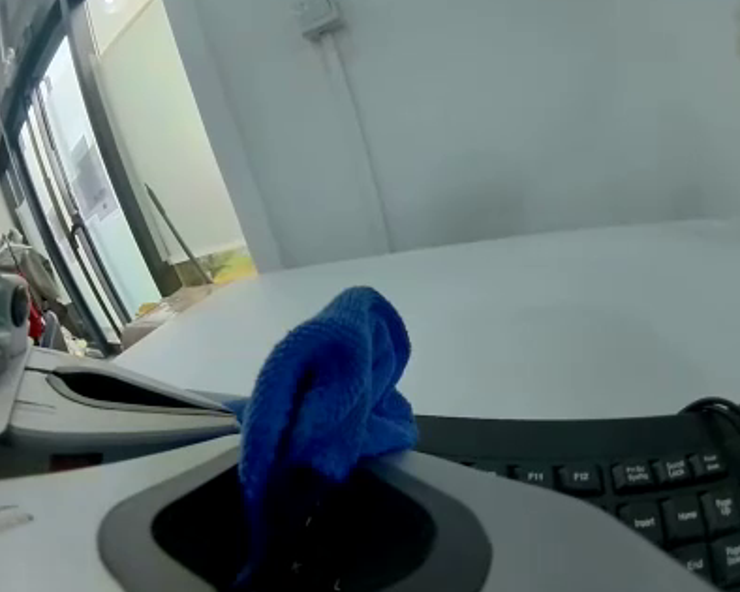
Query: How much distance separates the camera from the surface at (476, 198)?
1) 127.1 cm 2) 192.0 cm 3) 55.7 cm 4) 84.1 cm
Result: 3
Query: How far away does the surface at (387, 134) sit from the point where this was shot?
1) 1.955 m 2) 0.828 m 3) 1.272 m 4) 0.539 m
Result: 4
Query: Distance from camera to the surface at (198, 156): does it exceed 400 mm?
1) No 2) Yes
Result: 2
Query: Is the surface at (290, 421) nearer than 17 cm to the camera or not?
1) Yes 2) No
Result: 1
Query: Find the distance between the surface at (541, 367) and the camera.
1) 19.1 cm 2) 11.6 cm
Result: 1
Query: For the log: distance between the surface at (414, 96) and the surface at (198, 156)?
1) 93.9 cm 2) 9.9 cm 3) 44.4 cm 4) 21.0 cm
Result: 1
